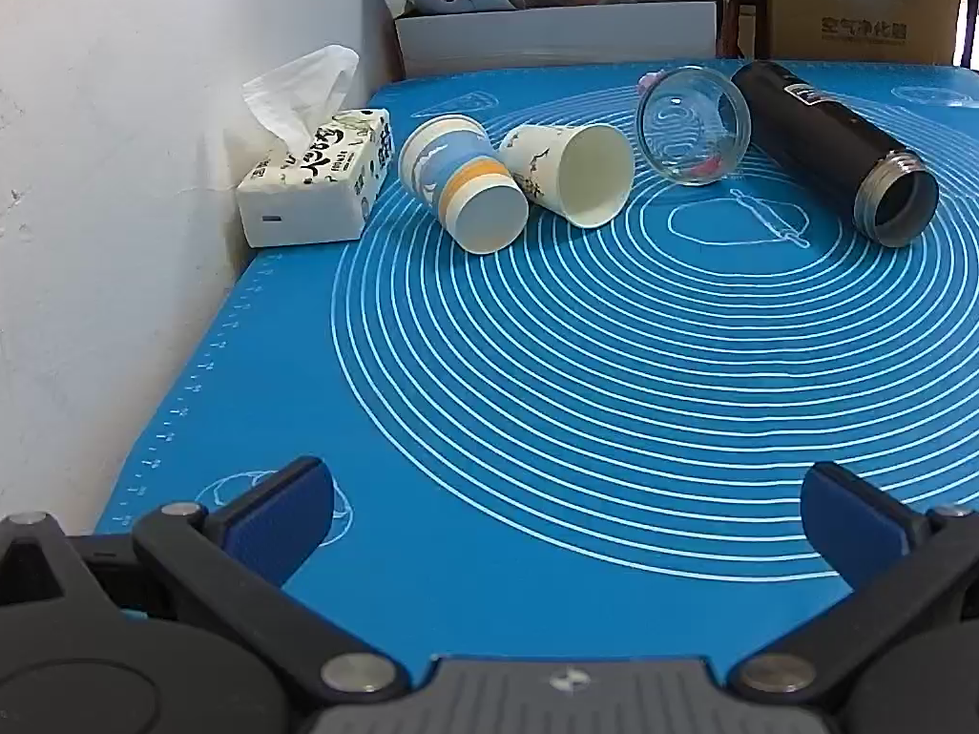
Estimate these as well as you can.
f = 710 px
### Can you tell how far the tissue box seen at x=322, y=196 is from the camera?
It's about 470 mm away.

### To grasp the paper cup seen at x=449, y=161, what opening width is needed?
Somewhere near 56 mm.

